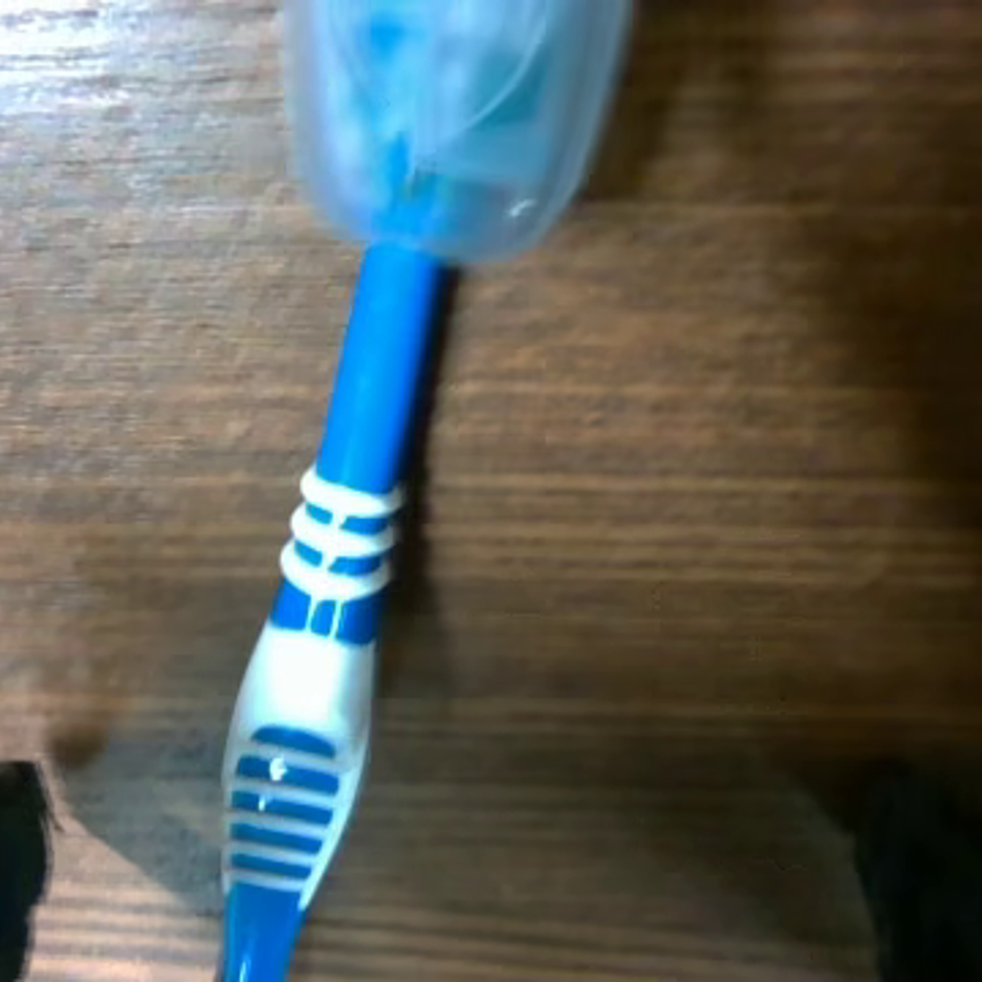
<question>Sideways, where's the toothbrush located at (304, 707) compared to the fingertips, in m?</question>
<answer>left: 0.013 m</answer>
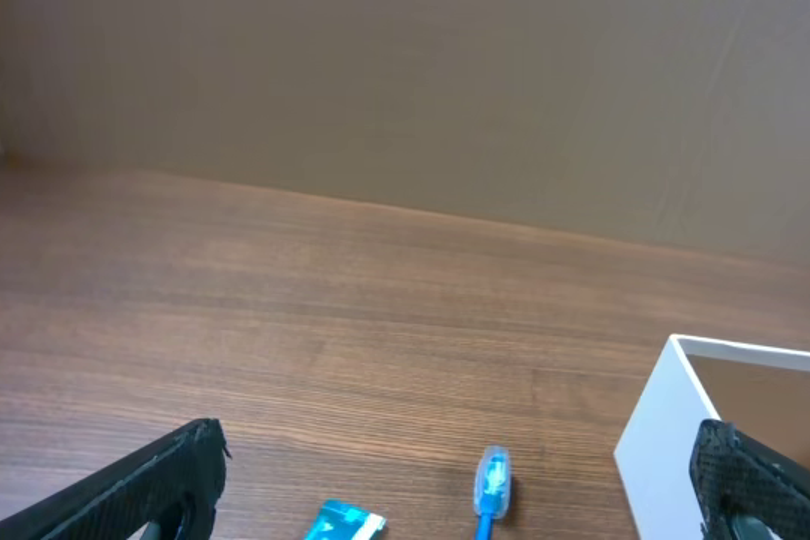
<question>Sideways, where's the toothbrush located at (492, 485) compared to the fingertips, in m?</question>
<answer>right: 0.018 m</answer>
